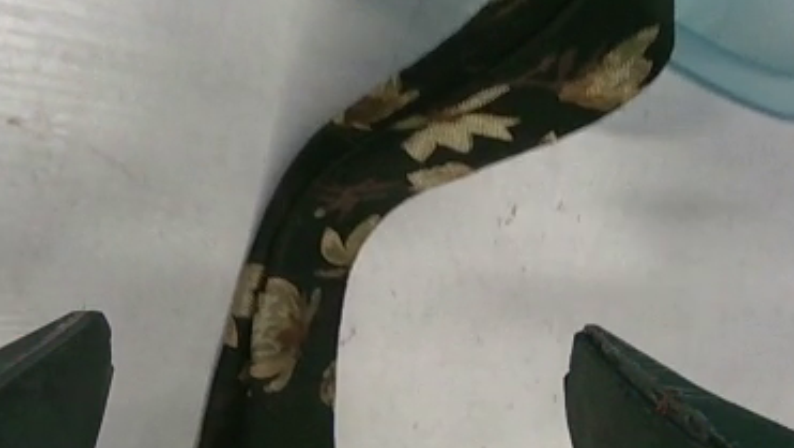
Along the approach axis, how far is the fabric at (570,39) ahead of the jaws (millimeters)? A rough figure will do.

87 millimeters.

right shift needed to reach the fabric at (570,39)? Yes or no?

Yes.

